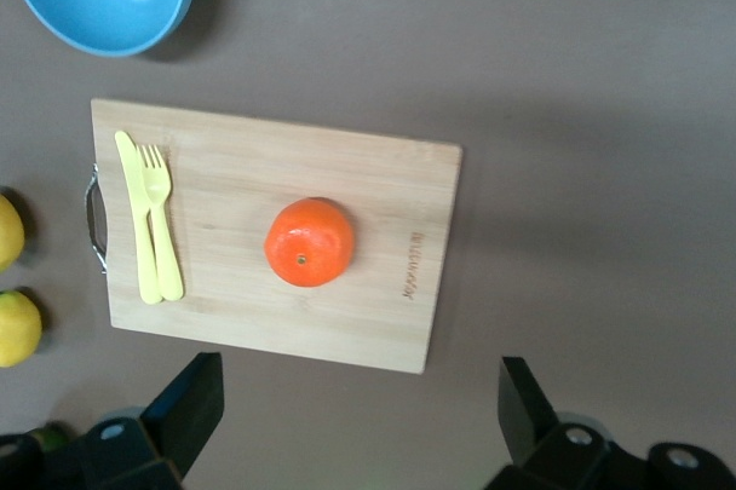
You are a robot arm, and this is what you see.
The gap between the jaw tips and the wooden cutting board @ 237,168 is about 30.8 cm.
The straight-line distance between the gripper tips and the orange @ 310,238 is 23.1 cm.
